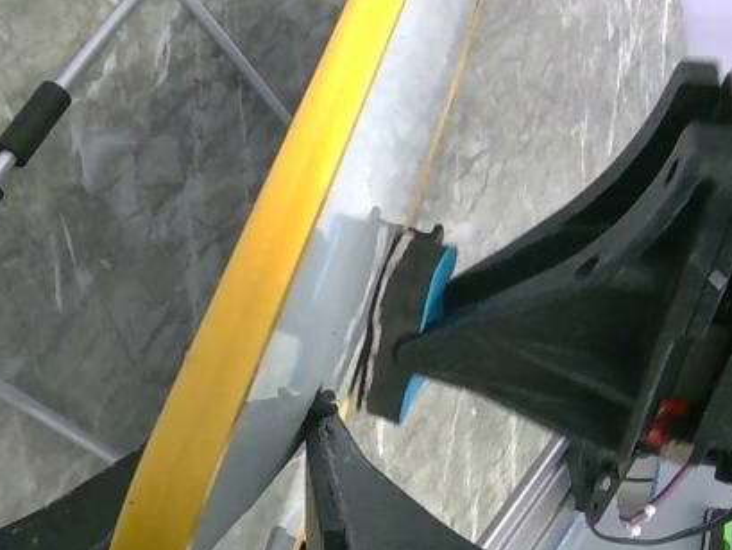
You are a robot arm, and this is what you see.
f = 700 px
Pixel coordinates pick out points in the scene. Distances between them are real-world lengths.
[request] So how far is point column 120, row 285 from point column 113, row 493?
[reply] Roughly 0.157 metres.
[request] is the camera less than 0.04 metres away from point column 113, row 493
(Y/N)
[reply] N
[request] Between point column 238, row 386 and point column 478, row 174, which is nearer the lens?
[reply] Point column 238, row 386 is nearer.
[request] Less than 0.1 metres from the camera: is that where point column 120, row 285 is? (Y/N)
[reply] N
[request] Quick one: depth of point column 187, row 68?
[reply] 0.255 metres.
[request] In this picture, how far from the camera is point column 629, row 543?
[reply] Somewhere near 0.588 metres.
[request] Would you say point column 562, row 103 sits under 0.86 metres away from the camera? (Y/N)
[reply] Y
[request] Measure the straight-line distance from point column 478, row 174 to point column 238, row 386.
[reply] 0.341 metres or so.
